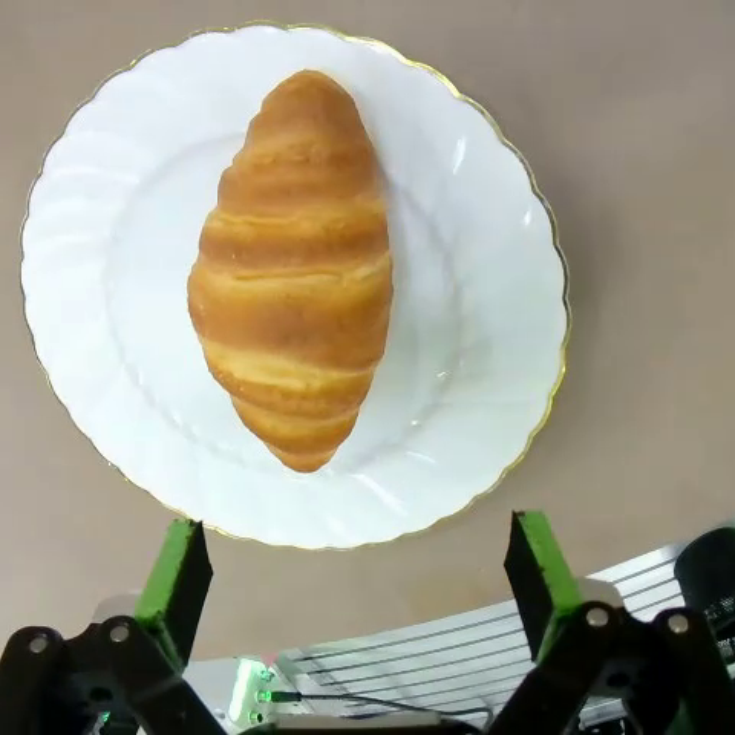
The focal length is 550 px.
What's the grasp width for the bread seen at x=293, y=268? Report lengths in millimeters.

The real-world width of the bread seen at x=293, y=268 is close to 63 mm.

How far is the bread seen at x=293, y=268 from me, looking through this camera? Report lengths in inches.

In this image, the depth of the bread seen at x=293, y=268 is roughly 6.2 in.

